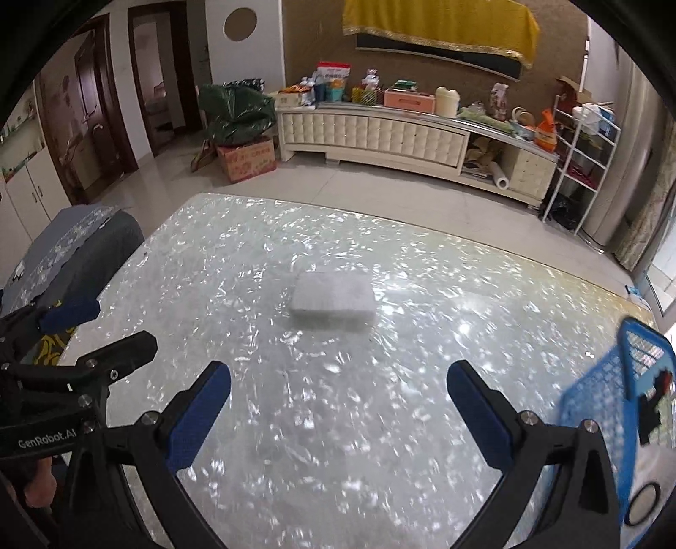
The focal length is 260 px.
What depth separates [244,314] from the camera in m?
0.29

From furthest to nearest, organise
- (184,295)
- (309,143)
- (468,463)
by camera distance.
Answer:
(309,143), (184,295), (468,463)

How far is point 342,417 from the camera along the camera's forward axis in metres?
0.22

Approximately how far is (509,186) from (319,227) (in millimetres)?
1413

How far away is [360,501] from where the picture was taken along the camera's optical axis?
0.538 ft

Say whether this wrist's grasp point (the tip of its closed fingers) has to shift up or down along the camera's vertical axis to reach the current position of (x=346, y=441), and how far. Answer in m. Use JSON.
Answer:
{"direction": "down", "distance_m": 0.100}

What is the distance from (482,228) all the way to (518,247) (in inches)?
8.17

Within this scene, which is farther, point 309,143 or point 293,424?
point 309,143

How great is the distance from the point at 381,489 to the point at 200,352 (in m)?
0.23

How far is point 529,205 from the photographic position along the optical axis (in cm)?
125.0

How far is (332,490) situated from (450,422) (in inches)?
4.96

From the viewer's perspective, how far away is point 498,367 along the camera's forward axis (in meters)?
0.24

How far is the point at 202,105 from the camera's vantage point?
3.933ft

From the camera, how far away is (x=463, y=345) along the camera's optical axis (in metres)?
0.26

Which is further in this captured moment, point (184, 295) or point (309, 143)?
point (309, 143)

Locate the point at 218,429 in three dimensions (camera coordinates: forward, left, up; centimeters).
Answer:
(20.2, 11.6, -13.6)

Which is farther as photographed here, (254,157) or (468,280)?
(254,157)

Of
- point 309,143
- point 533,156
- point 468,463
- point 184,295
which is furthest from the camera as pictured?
point 309,143

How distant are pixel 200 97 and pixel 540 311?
1923 mm

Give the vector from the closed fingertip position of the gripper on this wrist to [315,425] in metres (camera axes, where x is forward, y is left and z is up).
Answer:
(0.082, 0.023, -0.088)

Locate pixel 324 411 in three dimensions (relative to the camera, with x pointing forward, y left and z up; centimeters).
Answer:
(22.0, 1.3, -11.4)

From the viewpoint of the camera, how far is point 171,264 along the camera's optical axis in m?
0.34

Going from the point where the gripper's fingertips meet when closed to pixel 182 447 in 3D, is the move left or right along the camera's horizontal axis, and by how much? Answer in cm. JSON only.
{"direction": "left", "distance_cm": 5.1}

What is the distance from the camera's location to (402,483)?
17.3 cm

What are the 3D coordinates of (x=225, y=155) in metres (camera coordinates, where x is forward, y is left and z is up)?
(1.238, 0.648, 0.761)

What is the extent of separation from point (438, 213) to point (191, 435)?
128.5cm

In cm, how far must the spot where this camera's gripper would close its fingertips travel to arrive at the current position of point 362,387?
12.4
